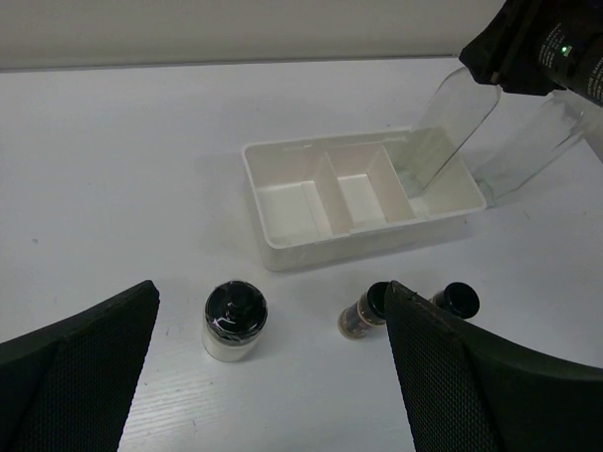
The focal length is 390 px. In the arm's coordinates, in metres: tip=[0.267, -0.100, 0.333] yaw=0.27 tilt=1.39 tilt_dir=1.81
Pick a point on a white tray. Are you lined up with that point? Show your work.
White tray: pixel (327, 199)
Where the gripper would land if lowered straight down: (220, 396)
Offset right in the image ≈ 0.122 m
Offset up in the image ≈ 0.255 m
Image right, in the arm's axes = (cos(yaw), sin(yaw)) = (cos(0.27), sin(0.27)) = (0.964, 0.267)
Image up, in the arm's axes = (-sin(yaw), cos(yaw)) = (-0.267, 0.964)
Move = offset right × image right + offset up × image up = 0.122 × (0.964, 0.267) + 0.255 × (-0.267, 0.964) = (0.050, 0.278) m
New position = tip + move = (0.267, -0.100) + (0.050, 0.278) = (0.317, 0.178) m
Length of the move = √(0.050² + 0.278²) = 0.282 m
Lined up (within 0.02 m)? 0.282 ≥ 0.02, so no
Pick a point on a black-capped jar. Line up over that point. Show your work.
Black-capped jar: pixel (235, 318)
Where the gripper would land if lowered straight down: (220, 396)
Offset right in the image ≈ 0.002 m
Offset up in the image ≈ 0.051 m
Image right, in the arm's axes = (cos(yaw), sin(yaw)) = (cos(0.27), sin(0.27)) = (0.964, 0.267)
Image up, in the arm's axes = (-sin(yaw), cos(yaw)) = (-0.267, 0.964)
Move = offset right × image right + offset up × image up = 0.002 × (0.964, 0.267) + 0.051 × (-0.267, 0.964) = (-0.012, 0.050) m
New position = tip + move = (0.267, -0.100) + (-0.012, 0.050) = (0.255, -0.050) m
Length of the move = √((-0.012)² + 0.050²) = 0.051 m
Lined up before the move (within 0.02 m)? 0.051 ≥ 0.02, so no
